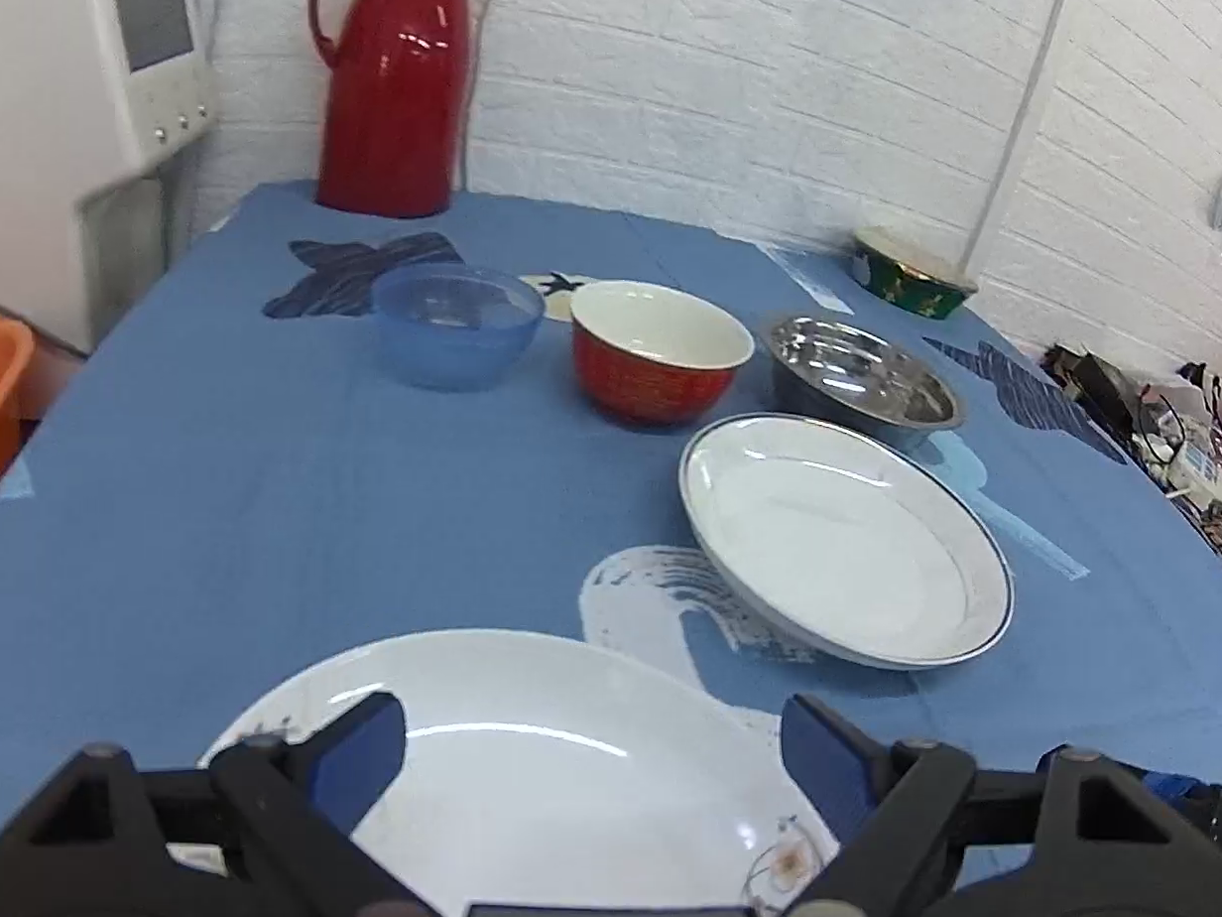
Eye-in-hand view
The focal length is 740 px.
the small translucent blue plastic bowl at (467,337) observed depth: 37 cm.
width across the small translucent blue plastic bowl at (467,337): 9 cm.
